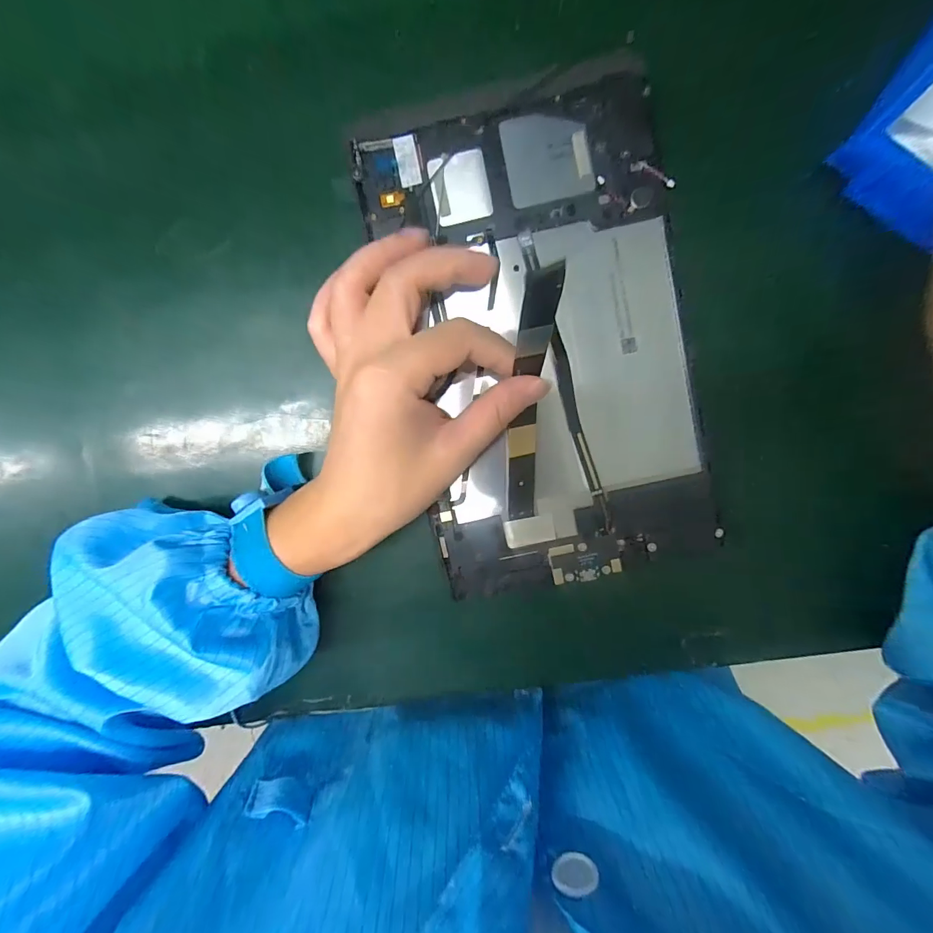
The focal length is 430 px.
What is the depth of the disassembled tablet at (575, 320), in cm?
22.3
